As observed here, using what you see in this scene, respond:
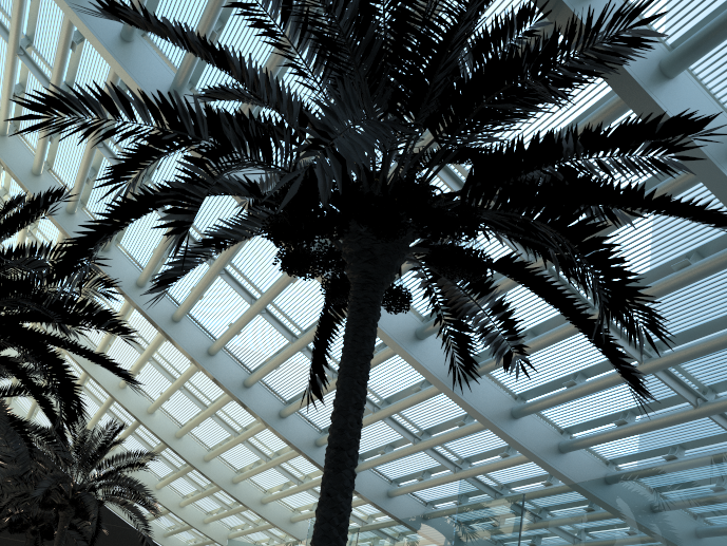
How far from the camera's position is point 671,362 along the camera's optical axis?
1078 cm

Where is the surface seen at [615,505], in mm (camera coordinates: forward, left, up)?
(5306, -1494, -1368)

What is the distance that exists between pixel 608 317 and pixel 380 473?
14.1 metres

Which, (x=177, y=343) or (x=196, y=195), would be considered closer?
(x=196, y=195)

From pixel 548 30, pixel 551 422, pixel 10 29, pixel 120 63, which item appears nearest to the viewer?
pixel 548 30

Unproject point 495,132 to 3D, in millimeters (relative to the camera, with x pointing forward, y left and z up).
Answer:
(6804, -949, 993)

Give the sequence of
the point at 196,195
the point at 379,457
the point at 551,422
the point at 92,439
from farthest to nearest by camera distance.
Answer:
the point at 92,439
the point at 379,457
the point at 551,422
the point at 196,195

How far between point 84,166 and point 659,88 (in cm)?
1113

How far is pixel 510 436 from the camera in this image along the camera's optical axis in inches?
532

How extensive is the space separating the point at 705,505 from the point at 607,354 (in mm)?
2891

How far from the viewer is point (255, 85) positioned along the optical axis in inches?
268

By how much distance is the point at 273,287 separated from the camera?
49.0 ft

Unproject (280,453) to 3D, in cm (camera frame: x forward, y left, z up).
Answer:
(2147, 198, -427)

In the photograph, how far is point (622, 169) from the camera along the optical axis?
7403 millimetres

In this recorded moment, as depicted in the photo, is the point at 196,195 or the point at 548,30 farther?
the point at 548,30

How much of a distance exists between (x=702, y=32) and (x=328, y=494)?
15.7ft

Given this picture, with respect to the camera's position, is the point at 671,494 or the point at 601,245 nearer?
the point at 671,494

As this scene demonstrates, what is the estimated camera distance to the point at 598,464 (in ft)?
46.0

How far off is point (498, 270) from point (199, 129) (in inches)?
102

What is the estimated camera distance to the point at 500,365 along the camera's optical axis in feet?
41.9

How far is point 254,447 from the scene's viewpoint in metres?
21.4

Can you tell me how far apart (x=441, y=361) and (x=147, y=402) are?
1244 cm

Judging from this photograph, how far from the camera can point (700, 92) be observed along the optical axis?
8.27 metres
